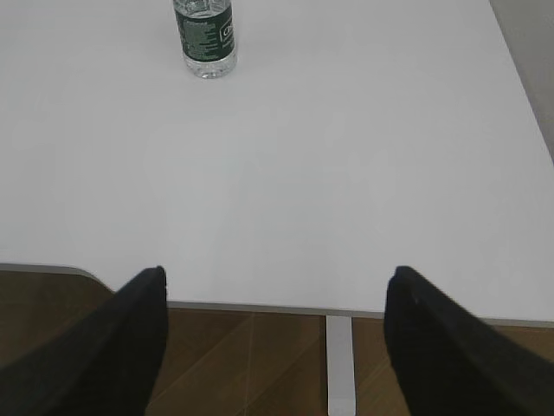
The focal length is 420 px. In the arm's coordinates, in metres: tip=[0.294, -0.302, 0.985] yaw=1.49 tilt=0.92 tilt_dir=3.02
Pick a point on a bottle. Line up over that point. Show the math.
Bottle: at (204, 21)
Spot straight below the gripper: (258, 369)
Offset right in the picture ≈ -0.054 m
Offset up in the picture ≈ 0.317 m
Picture right, in the arm's axes = (cos(yaw), sin(yaw)) = (cos(1.49), sin(1.49)) = (0.081, 0.997)
Picture up, in the arm's axes = (-sin(yaw), cos(yaw)) = (-0.997, 0.081)
Move = offset right × picture right + offset up × picture up = -0.054 × (0.081, 0.997) + 0.317 × (-0.997, 0.081) = (-0.320, -0.028) m
Goal = tip + move = (0.294, -0.302) + (-0.320, -0.028) = (-0.026, -0.330) m
Distance to move = √((-0.320)² + (-0.028)²) = 0.321 m
Already lined up (within 0.02 m)? 0.321 ≥ 0.02, so no
